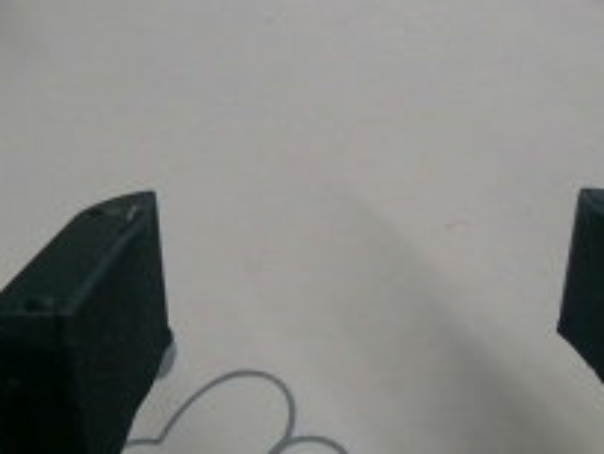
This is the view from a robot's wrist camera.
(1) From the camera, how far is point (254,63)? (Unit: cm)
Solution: 21.0
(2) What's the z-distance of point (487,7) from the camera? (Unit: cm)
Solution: 19.7
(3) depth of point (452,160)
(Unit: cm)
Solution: 17.1
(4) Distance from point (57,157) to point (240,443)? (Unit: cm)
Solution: 11.7
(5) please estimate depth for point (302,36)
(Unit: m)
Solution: 0.211
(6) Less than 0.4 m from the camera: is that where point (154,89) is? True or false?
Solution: true
